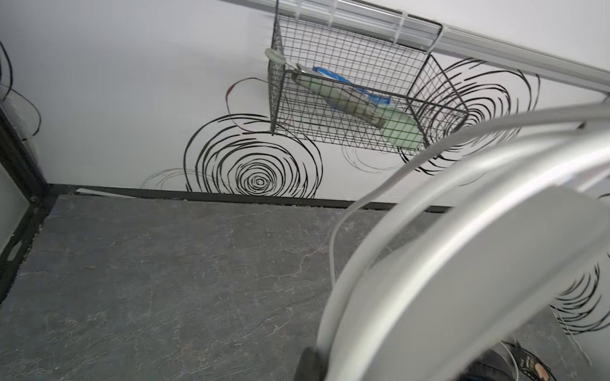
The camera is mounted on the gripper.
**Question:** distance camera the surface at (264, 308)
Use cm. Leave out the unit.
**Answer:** 54.1

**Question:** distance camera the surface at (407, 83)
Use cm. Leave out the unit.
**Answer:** 52.0

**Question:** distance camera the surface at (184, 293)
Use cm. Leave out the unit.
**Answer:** 53.2

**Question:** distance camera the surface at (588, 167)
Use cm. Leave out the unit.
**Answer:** 5.4

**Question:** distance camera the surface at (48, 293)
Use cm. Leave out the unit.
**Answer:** 49.3

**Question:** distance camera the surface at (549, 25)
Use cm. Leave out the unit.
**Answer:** 48.8

